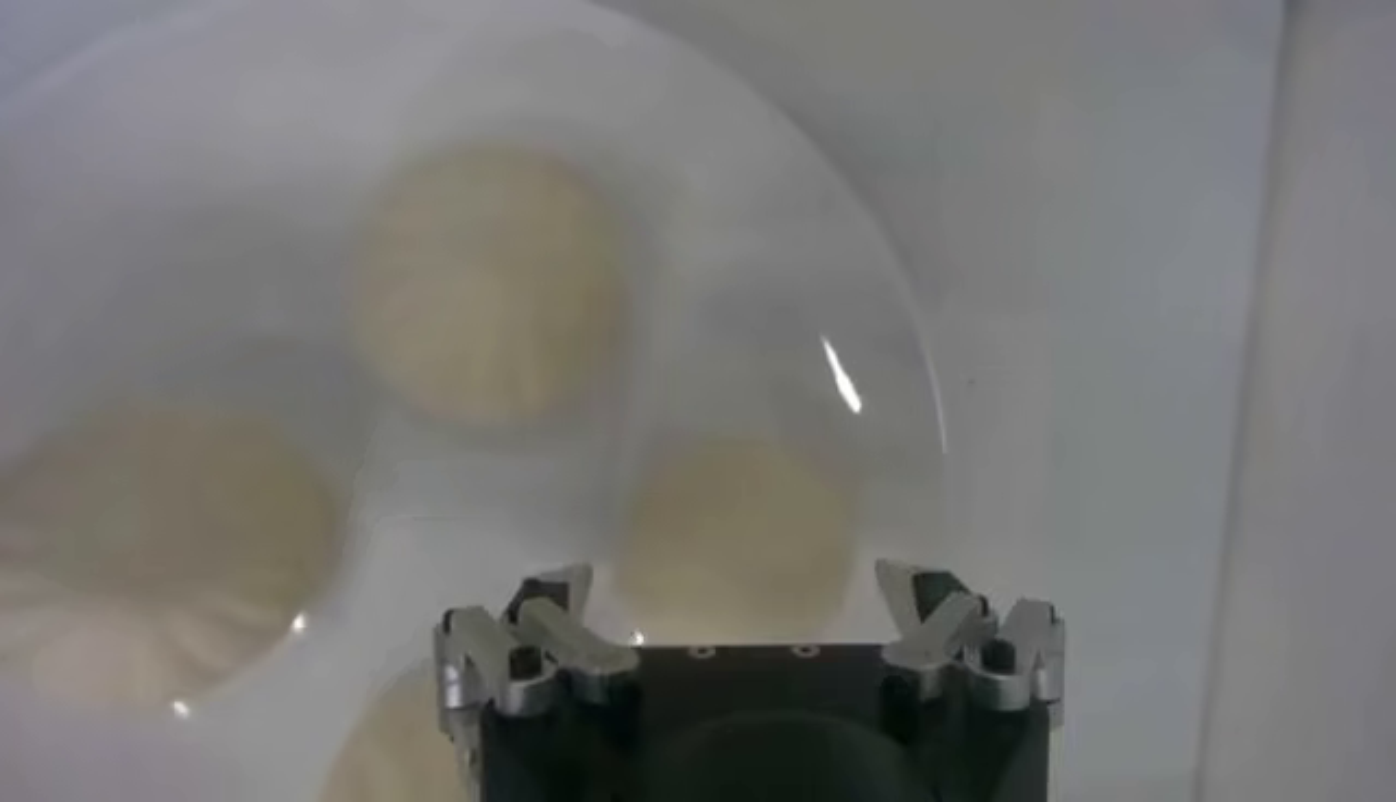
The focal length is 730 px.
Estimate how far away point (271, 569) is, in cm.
21.0
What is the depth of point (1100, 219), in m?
0.280
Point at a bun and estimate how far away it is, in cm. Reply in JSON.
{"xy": [738, 530], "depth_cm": 24.6}
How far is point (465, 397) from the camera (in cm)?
22.4
